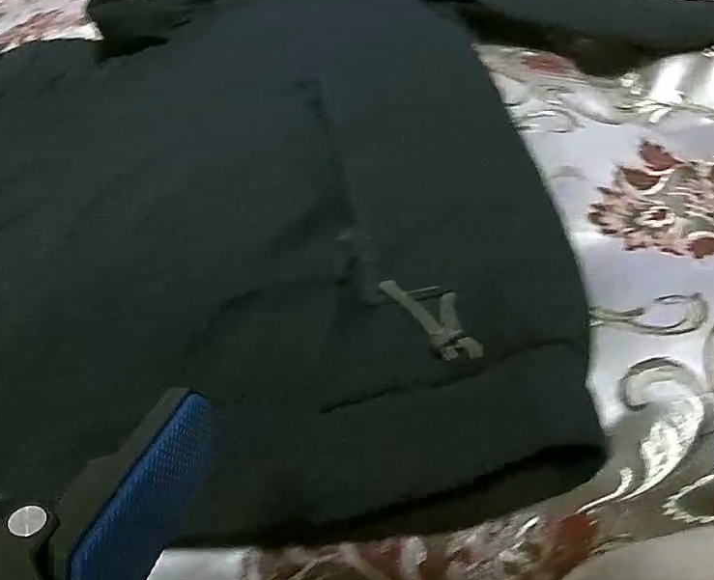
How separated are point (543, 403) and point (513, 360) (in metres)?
0.02

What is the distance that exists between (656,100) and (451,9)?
19.4 centimetres

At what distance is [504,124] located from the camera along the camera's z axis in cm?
31.2

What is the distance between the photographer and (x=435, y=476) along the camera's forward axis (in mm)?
187

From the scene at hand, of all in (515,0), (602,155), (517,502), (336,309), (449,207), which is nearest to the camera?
(517,502)

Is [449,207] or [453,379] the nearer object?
[453,379]

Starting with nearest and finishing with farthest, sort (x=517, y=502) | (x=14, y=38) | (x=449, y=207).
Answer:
1. (x=517, y=502)
2. (x=449, y=207)
3. (x=14, y=38)

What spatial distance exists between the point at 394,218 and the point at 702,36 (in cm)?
40.4

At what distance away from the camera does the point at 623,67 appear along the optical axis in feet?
1.55

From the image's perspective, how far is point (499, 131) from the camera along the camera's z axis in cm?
30.7

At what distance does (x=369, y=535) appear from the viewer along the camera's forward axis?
0.687 feet

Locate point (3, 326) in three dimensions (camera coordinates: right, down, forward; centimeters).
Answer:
(-16.7, 2.1, 24.4)

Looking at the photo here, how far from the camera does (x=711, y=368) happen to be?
0.20m

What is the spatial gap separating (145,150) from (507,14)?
0.979ft

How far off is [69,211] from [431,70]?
9.19 inches

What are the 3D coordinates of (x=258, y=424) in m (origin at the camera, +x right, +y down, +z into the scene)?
(-0.036, 0.048, 0.210)

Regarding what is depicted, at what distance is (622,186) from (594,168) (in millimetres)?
21

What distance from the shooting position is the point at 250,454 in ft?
0.68

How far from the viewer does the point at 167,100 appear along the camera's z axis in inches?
14.35

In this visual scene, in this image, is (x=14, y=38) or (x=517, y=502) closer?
(x=517, y=502)

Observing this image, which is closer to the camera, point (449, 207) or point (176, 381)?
point (176, 381)

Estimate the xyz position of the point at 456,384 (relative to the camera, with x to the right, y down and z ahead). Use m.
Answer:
(0.033, 0.032, 0.198)

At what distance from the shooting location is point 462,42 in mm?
384
